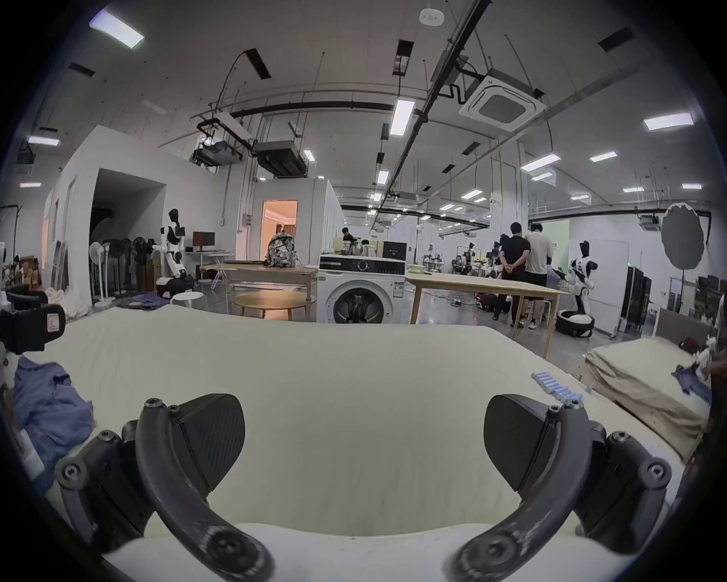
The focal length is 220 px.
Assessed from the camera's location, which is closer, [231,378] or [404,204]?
[231,378]

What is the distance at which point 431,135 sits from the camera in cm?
586.2

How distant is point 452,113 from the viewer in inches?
170.13

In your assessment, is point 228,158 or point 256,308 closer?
point 256,308

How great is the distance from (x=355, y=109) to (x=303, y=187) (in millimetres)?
2903

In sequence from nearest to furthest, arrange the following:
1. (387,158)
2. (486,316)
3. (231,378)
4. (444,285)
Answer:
(231,378)
(444,285)
(486,316)
(387,158)

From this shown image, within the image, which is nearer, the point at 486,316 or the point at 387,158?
the point at 486,316

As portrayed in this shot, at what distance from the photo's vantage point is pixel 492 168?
5.484 metres

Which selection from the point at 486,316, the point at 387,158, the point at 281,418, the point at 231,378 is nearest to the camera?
the point at 281,418

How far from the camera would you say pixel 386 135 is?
6331 mm

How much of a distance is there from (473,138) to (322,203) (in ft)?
18.258

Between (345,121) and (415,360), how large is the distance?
7548 mm

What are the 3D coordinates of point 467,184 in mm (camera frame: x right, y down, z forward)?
(4403, -4512, 7764)

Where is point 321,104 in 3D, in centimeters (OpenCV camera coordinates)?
(-79.0, -350.2, 299.9)

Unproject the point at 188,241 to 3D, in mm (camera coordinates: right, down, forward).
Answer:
(-4414, -1241, 4190)

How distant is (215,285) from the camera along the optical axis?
3.855 metres

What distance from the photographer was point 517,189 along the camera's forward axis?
512.2 centimetres

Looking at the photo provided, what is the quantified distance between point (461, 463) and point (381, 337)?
0.580 meters

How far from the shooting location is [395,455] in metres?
0.288

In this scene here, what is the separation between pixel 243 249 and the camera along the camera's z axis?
18.920 feet

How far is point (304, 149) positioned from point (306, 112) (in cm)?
255.1

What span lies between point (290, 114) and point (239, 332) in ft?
23.797

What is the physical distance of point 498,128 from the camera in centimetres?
441.7
